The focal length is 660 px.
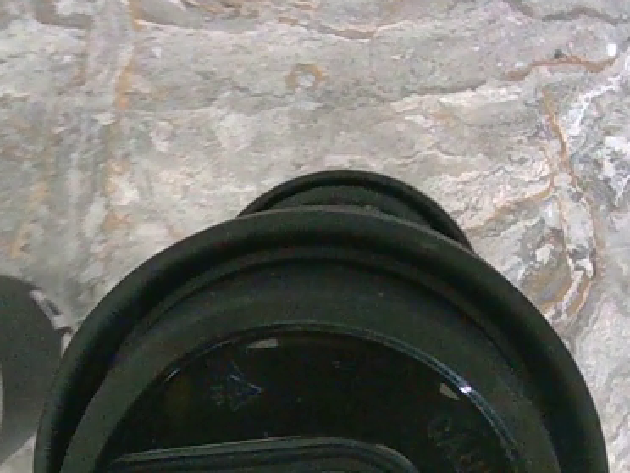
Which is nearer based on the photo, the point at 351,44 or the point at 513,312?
the point at 513,312

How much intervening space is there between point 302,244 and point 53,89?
0.219 meters

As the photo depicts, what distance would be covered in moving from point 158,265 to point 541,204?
0.687ft

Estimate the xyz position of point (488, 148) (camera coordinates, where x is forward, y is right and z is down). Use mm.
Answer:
(273, 70, -35)

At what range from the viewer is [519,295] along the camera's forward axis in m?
0.095

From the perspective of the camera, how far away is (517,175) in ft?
0.894

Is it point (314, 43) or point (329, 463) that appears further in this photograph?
point (314, 43)

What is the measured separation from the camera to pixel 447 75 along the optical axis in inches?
10.82

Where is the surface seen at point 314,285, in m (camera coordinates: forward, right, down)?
(0.086, 0.000, 0.006)

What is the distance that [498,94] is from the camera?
27.4cm

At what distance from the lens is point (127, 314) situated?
0.324 ft

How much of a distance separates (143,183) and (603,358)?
202 mm

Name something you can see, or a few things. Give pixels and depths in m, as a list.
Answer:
- top lid (329,321): 0.083 m

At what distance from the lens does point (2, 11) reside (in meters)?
0.279

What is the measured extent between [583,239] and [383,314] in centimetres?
21.3

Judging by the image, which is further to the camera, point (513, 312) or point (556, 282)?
point (556, 282)

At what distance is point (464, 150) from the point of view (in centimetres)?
27.3

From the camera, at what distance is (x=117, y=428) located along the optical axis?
3.33 inches
